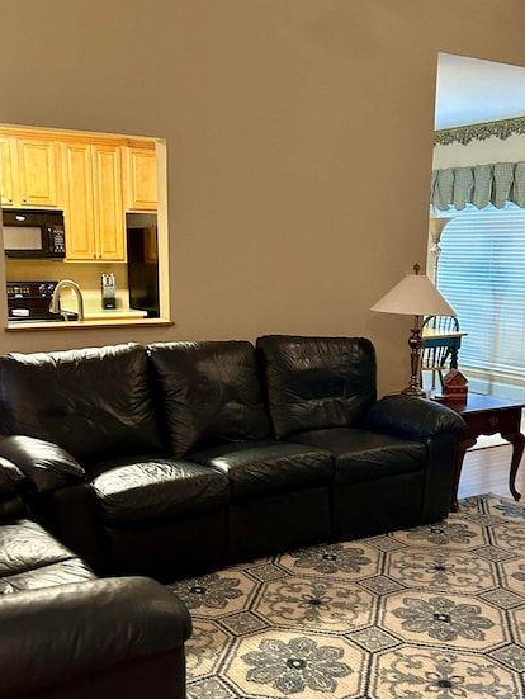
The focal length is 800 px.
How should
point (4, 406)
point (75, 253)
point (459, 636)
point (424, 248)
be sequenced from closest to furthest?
point (459, 636), point (4, 406), point (424, 248), point (75, 253)

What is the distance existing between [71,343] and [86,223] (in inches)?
104

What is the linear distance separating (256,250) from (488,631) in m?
2.55

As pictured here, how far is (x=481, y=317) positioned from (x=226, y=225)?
15.0 feet

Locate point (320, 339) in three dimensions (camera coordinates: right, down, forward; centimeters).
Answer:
(33, -5, 454)

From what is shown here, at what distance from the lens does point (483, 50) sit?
542cm

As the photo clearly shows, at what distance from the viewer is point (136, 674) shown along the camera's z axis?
5.96 feet

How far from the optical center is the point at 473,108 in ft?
24.0

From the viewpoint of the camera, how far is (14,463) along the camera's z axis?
9.98ft

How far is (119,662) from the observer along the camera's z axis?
1778mm

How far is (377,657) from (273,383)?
1831 mm

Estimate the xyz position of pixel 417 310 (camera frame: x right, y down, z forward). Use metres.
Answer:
(0.88, -0.22, 4.52)

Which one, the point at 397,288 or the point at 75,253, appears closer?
the point at 397,288

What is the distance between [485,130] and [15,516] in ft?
21.3

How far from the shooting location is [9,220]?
245 inches

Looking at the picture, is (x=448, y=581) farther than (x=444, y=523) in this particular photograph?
No

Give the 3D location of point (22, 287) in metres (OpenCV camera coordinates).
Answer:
(-1.82, -0.46, 6.22)

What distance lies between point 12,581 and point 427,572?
1.94 m

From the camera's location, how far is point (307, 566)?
357 centimetres

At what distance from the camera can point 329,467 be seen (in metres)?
3.75

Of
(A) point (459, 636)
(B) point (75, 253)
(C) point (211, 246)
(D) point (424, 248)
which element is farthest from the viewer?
(B) point (75, 253)

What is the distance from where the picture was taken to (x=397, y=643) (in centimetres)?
284

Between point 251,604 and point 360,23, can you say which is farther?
point 360,23
